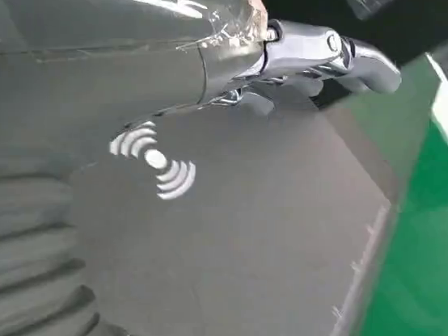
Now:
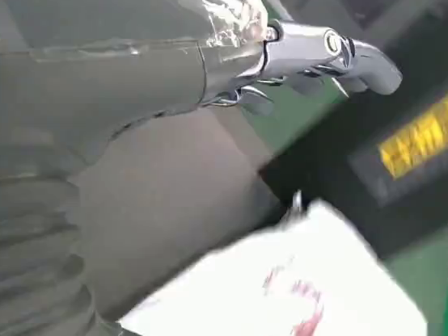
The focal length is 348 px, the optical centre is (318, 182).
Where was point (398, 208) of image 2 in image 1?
[375, 31]
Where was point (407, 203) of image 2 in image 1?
[385, 23]
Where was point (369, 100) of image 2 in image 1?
out of view
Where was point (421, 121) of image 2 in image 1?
out of view
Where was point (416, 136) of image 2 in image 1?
out of view
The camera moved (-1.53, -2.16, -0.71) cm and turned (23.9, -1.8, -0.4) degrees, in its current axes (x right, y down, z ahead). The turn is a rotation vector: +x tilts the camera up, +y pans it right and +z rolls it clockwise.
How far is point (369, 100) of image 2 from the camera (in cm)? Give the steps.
In image 1: out of view, so can't triangulate
Estimated depth ≈ 27.6 cm
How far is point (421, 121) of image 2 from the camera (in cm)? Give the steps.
In image 1: out of view, so can't triangulate
Estimated depth ≈ 26.4 cm
